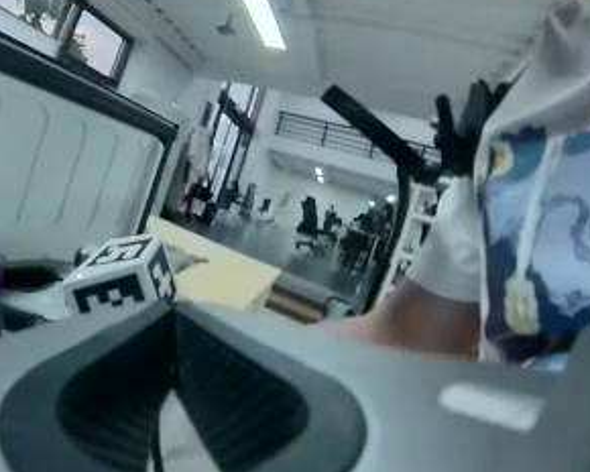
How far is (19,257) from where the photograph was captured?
25.1 cm

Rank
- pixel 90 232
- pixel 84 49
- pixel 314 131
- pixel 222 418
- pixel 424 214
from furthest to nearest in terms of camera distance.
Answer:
1. pixel 314 131
2. pixel 424 214
3. pixel 84 49
4. pixel 90 232
5. pixel 222 418

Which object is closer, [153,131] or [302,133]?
[153,131]

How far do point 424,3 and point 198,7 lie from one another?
2113mm

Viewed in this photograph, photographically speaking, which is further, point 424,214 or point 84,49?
point 424,214

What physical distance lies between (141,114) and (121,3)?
121.55 inches

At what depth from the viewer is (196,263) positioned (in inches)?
55.83

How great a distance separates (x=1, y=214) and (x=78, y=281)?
139mm

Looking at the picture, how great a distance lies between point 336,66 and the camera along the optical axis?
3230 millimetres

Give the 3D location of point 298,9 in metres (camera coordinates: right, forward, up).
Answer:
(0.153, 2.041, 1.704)

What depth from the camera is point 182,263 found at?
134.0cm

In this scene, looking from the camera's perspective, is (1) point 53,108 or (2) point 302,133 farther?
(2) point 302,133

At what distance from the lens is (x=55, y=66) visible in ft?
0.651

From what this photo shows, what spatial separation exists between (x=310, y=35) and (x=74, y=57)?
7.833 feet

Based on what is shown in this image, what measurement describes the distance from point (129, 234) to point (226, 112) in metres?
3.903

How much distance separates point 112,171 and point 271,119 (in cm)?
396.3

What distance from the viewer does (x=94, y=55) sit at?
2.377 meters

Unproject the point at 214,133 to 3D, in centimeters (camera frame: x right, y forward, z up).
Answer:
(-103.5, 393.5, 138.6)

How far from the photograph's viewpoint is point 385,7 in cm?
208.6

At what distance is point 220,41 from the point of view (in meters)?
3.212

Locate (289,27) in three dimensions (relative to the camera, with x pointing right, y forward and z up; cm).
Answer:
(8.4, 253.2, 190.5)

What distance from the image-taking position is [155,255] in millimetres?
230

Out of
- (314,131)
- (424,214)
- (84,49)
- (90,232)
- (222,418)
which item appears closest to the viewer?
(222,418)
